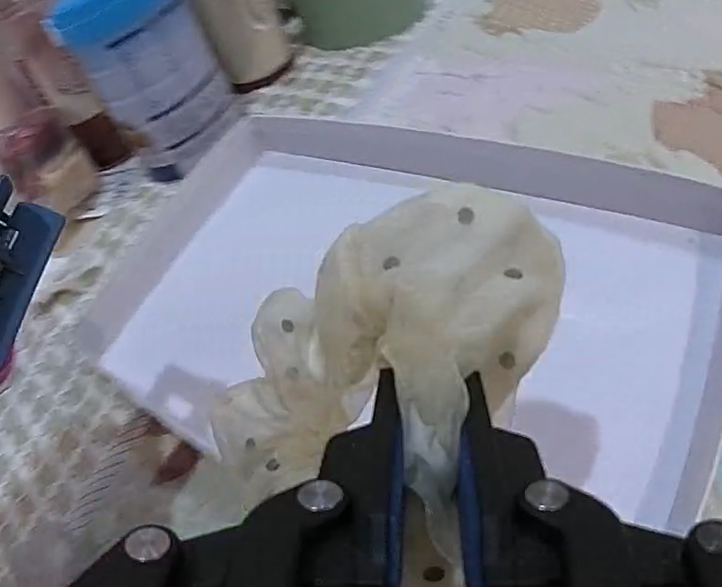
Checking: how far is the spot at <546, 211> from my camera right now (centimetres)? 29.7 centimetres
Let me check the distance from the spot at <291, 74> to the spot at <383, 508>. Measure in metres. 0.468 metres
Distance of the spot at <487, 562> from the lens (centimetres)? 7.0 centimetres
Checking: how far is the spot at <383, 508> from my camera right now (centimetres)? 8.2 centimetres
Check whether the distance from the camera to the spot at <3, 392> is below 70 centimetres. yes
